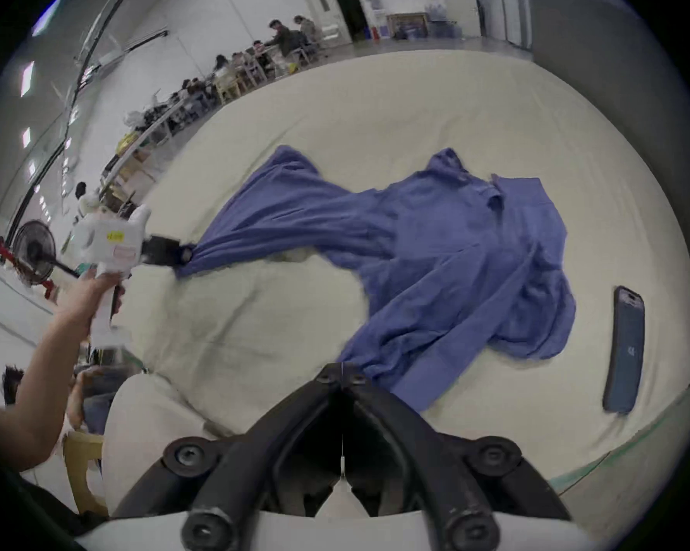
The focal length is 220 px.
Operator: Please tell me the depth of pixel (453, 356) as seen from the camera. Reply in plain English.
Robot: About 18.0cm from the camera.
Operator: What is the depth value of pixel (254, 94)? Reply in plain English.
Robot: Somewhere near 93.0cm.
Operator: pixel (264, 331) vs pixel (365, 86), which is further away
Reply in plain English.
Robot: Pixel (365, 86), it's more distant.
